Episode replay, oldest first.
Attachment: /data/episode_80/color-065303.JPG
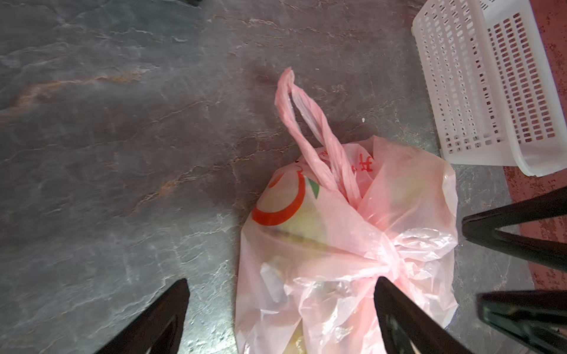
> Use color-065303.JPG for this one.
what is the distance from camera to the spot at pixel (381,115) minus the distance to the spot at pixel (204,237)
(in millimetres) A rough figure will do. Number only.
137
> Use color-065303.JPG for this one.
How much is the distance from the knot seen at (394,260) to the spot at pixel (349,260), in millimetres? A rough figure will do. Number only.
34
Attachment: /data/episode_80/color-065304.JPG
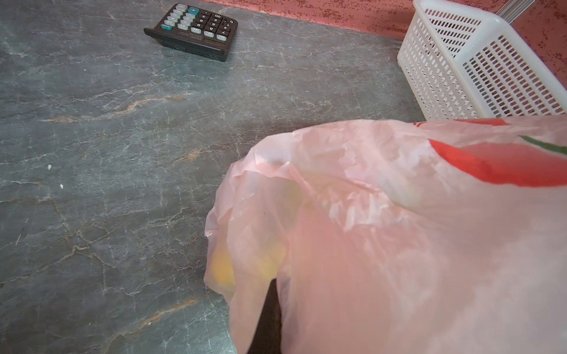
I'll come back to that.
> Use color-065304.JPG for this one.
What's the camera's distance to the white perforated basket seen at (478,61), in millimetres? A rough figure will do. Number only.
489
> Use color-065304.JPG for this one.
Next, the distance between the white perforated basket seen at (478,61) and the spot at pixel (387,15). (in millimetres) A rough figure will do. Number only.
246
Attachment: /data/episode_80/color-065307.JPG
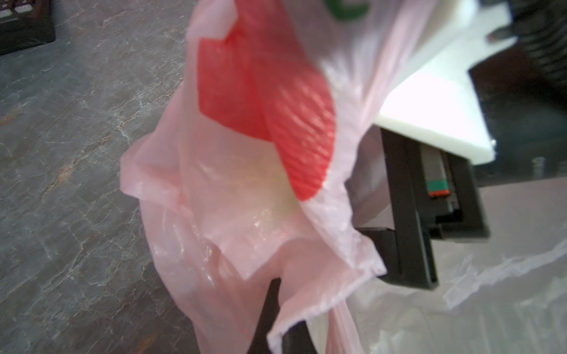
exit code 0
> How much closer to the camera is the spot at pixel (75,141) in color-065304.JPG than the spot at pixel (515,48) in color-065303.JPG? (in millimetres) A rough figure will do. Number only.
165
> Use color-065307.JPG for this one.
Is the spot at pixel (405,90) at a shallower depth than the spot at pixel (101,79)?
Yes.
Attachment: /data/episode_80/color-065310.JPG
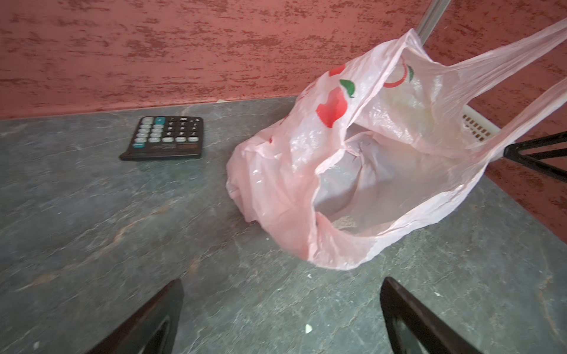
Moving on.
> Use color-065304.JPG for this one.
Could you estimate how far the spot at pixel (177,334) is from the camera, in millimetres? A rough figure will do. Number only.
201
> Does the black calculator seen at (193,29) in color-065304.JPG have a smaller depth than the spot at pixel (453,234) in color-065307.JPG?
No.
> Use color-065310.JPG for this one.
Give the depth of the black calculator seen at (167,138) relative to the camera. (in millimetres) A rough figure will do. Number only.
366
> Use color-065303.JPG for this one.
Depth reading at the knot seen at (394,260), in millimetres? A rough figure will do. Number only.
134
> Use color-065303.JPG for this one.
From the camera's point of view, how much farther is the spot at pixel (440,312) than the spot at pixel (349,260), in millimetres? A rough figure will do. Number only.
35
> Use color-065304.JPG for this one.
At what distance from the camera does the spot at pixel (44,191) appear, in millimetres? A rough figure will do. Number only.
224
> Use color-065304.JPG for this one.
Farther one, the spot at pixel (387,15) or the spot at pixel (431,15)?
spot at pixel (387,15)
